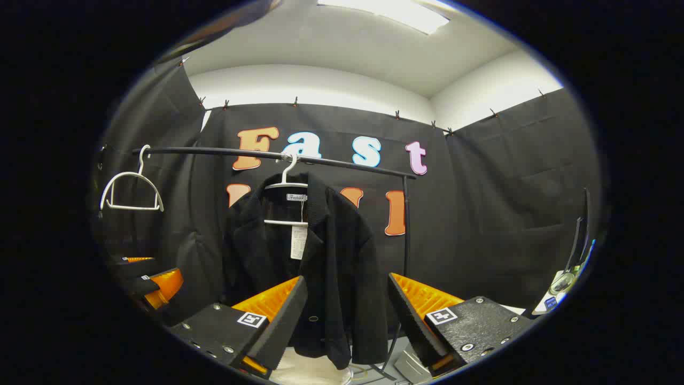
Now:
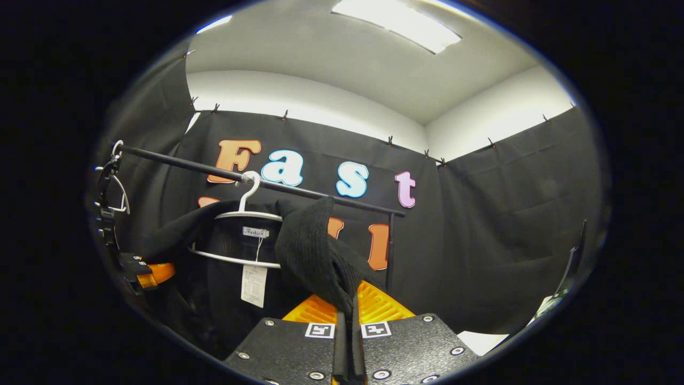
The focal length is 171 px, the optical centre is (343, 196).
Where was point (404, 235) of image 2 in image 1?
[419, 201]
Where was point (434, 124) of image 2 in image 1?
[438, 97]
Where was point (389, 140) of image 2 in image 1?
[396, 114]
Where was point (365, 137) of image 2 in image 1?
[373, 113]
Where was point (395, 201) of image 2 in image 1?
[408, 169]
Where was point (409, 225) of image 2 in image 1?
[423, 192]
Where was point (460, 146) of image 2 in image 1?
[465, 116]
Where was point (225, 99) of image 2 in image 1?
[234, 94]
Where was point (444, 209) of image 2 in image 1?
[455, 176]
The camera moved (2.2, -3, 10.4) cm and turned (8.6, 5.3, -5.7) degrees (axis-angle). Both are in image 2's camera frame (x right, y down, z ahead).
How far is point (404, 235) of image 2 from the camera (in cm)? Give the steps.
Match in image 1: (419, 201)
Lens distortion: too large to triangulate
Depth by eye ≈ 104.3 cm
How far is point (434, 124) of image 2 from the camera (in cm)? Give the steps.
Match in image 1: (438, 97)
Lens distortion: too large to triangulate
Depth by eye ≈ 242.3 cm
